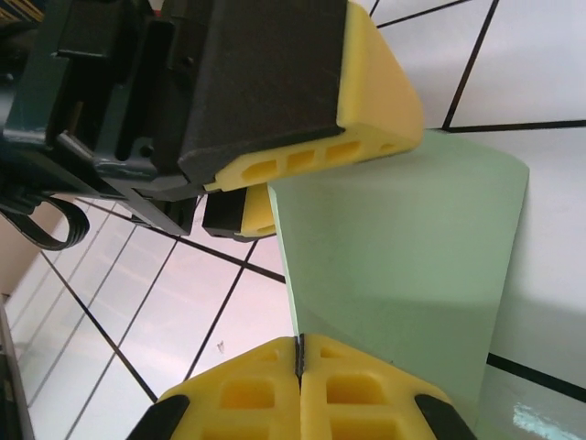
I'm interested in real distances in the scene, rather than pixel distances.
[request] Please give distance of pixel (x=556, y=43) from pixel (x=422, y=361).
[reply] 0.161 meters
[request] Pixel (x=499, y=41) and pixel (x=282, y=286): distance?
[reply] 0.175 meters
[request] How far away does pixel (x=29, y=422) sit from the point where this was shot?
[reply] 0.322 meters
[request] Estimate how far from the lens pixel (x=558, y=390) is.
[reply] 0.110 meters
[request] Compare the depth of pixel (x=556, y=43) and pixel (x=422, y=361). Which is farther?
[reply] Pixel (x=556, y=43)
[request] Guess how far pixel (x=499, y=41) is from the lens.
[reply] 0.189 meters
